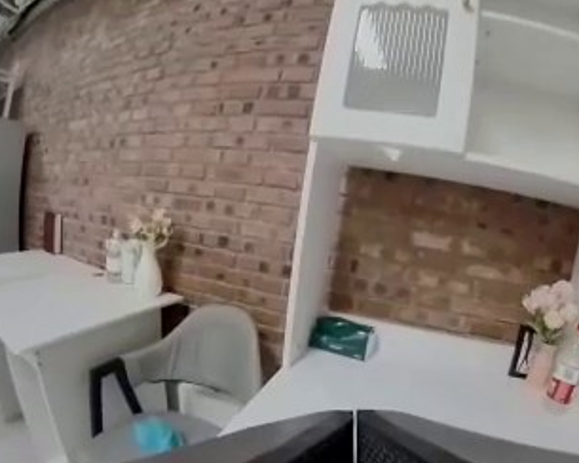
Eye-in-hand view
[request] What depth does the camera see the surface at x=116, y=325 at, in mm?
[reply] 867 millimeters.
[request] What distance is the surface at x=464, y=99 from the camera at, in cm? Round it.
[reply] 46 centimeters.
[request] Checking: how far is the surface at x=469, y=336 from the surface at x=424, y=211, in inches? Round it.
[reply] 17 inches.
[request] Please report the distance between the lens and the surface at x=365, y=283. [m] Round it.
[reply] 0.87 meters.
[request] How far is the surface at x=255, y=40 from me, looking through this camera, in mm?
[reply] 1005 millimeters.
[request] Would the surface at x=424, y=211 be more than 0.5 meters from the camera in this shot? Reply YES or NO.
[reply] YES.
